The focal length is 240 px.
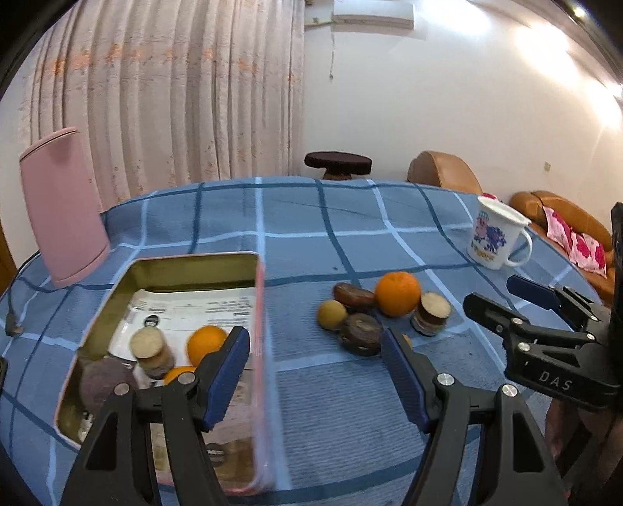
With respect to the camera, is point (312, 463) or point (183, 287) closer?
point (312, 463)

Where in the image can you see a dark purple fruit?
(103, 383)

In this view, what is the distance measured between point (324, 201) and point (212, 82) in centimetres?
127.7

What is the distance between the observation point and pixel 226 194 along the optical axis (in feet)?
1.193

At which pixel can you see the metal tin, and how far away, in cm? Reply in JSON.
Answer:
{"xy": [195, 259], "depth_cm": 21.8}

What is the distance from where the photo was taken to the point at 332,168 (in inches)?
76.24

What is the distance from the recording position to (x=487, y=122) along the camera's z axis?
1.590m

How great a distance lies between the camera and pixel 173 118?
2.904ft

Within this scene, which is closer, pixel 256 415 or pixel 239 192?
pixel 256 415

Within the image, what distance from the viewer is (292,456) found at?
4.62 inches

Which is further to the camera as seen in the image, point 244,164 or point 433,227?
point 244,164

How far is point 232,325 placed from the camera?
204mm

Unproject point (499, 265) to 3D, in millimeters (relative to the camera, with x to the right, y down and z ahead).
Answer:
(299, -5, 302)

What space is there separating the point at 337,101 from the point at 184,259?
8.225 ft

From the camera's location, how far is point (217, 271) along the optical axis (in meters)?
0.229

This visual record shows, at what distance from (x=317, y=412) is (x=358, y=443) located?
3.7cm

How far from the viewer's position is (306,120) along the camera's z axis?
2.186 m

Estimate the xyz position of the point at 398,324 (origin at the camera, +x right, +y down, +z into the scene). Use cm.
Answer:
(8.1, 5.4, 21.7)

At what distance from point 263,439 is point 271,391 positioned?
2.51 inches

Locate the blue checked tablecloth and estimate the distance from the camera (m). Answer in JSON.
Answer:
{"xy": [351, 409], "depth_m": 0.148}
